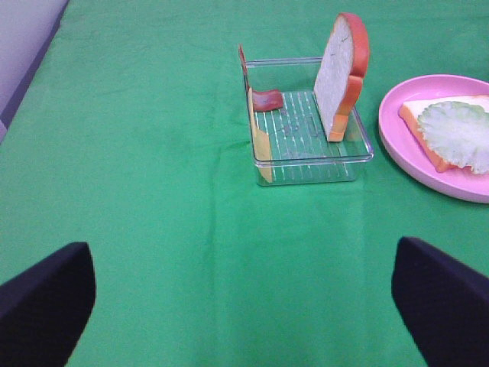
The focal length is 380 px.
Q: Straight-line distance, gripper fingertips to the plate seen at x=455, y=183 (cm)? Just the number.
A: 40.2
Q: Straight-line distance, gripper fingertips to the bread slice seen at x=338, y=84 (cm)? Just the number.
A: 36.5
